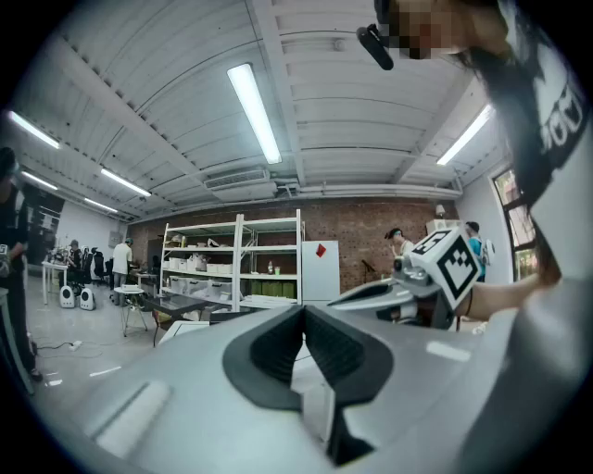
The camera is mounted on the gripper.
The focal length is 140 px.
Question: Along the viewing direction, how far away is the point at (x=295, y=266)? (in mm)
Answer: It's about 2591 mm away.

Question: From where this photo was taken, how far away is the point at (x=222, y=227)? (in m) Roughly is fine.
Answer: Approximately 2.42 m.

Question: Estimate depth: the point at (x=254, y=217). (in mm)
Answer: Roughly 2991 mm.

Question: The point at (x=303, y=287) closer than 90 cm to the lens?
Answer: No.

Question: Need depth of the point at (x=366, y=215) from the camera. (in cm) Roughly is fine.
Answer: It's roughly 268 cm from the lens.

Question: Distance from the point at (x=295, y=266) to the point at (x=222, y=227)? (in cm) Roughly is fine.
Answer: I'd say 154 cm.

